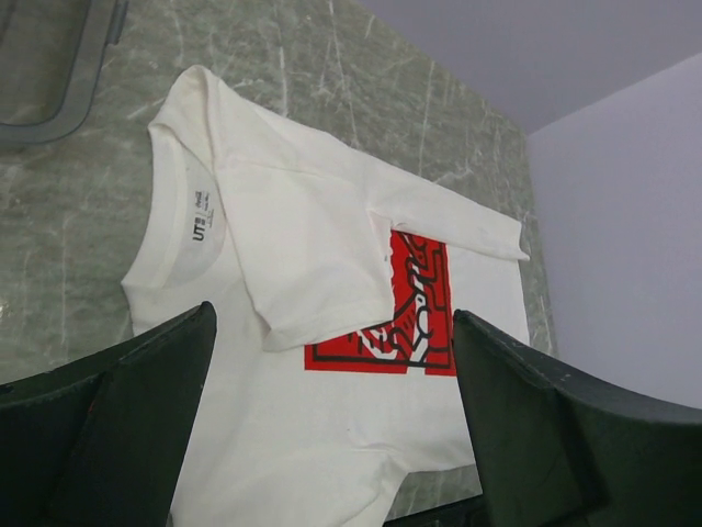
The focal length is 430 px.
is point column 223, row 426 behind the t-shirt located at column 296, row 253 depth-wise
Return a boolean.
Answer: False
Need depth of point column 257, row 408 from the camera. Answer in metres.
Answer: Looks like 0.385 m.
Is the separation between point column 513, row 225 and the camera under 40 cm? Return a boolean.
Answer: False
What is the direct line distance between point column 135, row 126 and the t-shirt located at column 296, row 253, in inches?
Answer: Somewhere around 7.4 in.
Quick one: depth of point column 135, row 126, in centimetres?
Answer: The depth is 37.5 cm.
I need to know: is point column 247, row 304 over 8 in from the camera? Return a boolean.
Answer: True
